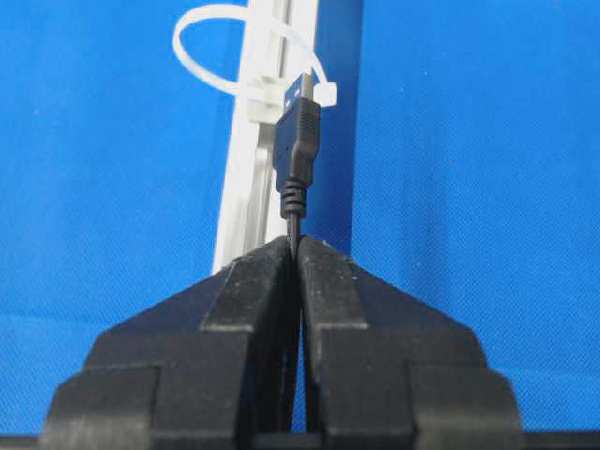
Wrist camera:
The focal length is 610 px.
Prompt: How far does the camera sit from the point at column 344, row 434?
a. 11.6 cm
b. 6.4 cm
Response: b

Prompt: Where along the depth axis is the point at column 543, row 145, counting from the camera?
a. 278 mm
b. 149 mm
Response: a

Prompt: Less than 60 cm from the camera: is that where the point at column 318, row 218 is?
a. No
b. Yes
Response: b

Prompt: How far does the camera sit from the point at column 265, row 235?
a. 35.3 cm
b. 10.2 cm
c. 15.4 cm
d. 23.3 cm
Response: d

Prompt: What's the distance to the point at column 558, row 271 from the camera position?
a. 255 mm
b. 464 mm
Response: a

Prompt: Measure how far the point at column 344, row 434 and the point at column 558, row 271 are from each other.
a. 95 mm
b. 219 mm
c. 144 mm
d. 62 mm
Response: b

